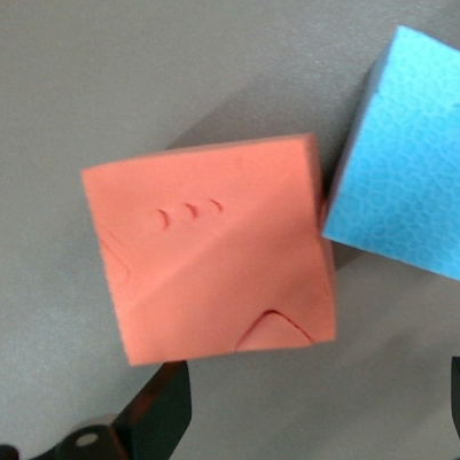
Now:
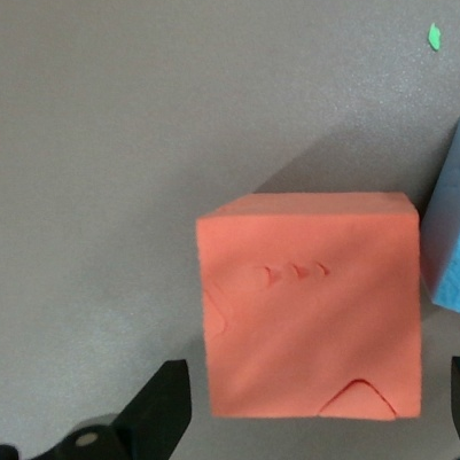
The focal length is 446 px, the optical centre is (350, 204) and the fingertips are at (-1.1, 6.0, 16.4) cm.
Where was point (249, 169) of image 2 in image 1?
[163, 121]
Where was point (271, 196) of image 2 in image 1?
[182, 149]
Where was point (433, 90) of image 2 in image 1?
[345, 34]
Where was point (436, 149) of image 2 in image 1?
[349, 95]
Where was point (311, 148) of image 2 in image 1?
[226, 97]
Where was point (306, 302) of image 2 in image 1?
[205, 240]
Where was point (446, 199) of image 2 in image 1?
[349, 140]
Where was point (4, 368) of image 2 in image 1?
out of view
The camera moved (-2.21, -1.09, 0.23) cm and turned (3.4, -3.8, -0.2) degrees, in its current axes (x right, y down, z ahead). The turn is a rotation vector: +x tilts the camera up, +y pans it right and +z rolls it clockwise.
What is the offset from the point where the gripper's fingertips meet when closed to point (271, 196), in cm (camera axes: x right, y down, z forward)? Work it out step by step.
Match in image 1: (182, 149)
Lens distortion: small
Corrected for the turn = (182, 149) rotated by (-3.4, 3.8, 0.2) degrees = (216, 176)
Parallax in x = 216 − 271 = -55 px
Pixels from centre = 216 − 350 = -134 px
Depth = (focal length × move right − pixels from centre × move ahead) / parallax = (446 × (-2.21) − (-134) × 0.23) / (-55) = (-985.66 − (-30.82)) / (-55) = -954.84 / (-55) = 17.4 cm
Right of the camera = (x − centre x) × depth / focal length = (271 − 350) × 17.4 / 446 = -3.1 cm
Down from the camera = (y − centre y) × depth / focal length = (196 − 204) × 17.4 / 446 = -0.3 cm
From the fingertips = (right, down, depth) − fingertips = (-3.1, -0.3, 17.4) − (-1.1, 6.0, 16.4) = (-2.0, -6.3, 1.0) cm
Between the fingers? no
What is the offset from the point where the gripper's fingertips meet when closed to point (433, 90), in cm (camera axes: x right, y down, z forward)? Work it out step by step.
Match in image 1: (345, 34)
Lens distortion: small
Corrected for the turn = (345, 34) rotated by (-3.4, 3.8, 0.2) degrees = (375, 63)
Parallax in x = 375 − 433 = -58 px
Pixels from centre = 375 − 350 = 25 px
Depth = (focal length × move right − pixels from centre × move ahead) / parallax = (446 × (-2.21) − 25 × 0.23) / (-58) = (-985.66 − 5.75) / (-58) = -991.41 / (-58) = 17.1 cm
Right of the camera = (x − centre x) × depth / focal length = (433 − 350) × 17.1 / 446 = 3.2 cm
Down from the camera = (y − centre y) × depth / focal length = (90 − 204) × 17.1 / 446 = -4.4 cm
From the fingertips = (right, down, depth) − fingertips = (3.2, -4.4, 17.1) − (-1.1, 6.0, 16.4) = (4.3, -10.4, 0.7) cm
Between the fingers? no
